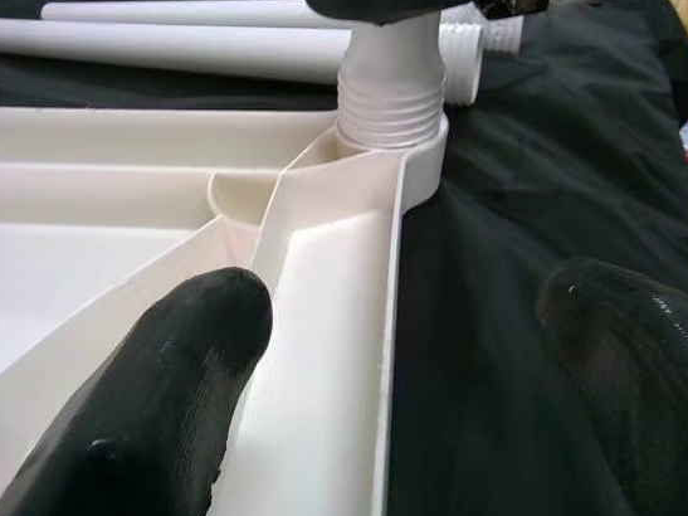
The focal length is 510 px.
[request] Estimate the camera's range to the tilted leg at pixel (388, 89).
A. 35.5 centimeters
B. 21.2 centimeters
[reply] B. 21.2 centimeters
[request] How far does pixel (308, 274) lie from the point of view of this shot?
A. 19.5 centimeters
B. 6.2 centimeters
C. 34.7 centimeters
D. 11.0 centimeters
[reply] A. 19.5 centimeters
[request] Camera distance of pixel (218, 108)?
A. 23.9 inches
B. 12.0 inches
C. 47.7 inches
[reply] B. 12.0 inches
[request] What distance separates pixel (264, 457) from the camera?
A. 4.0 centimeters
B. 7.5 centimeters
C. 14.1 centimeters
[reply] C. 14.1 centimeters
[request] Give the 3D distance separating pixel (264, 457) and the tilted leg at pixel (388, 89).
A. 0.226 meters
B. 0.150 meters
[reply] B. 0.150 meters
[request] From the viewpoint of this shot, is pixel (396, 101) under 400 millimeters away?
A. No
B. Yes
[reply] B. Yes
